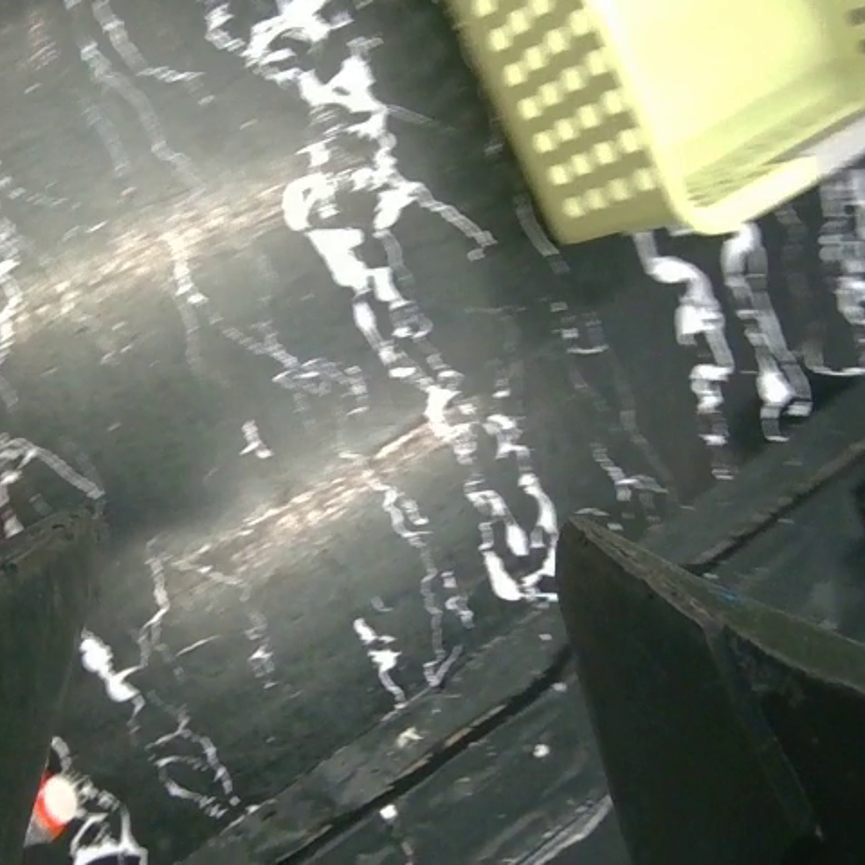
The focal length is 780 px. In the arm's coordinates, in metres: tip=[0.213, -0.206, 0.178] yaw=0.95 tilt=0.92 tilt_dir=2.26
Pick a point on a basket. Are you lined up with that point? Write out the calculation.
Basket: at (683, 107)
Where the gripper would land, going straight down: (192, 484)
Error right in the picture ≈ 0.230 m
Error up in the picture ≈ 0.177 m
Picture right, in the arm's axes = (cos(yaw), sin(yaw)) = (cos(0.95), sin(0.95)) = (0.582, 0.813)
Picture up, in the arm's axes = (-sin(yaw), cos(yaw)) = (-0.813, 0.582)
Move = error right * picture right + error up * picture up = 0.230 * (0.582, 0.813) + 0.177 * (-0.813, 0.582) = (-0.010, 0.290) m
New position = tip + move = (0.213, -0.206) + (-0.010, 0.290) = (0.203, 0.084) m
Distance to move = sqrt((-0.010)^2 + 0.290^2) = 0.290 m
Lined up (within 0.02 m)? 0.290 >= 0.02, so no
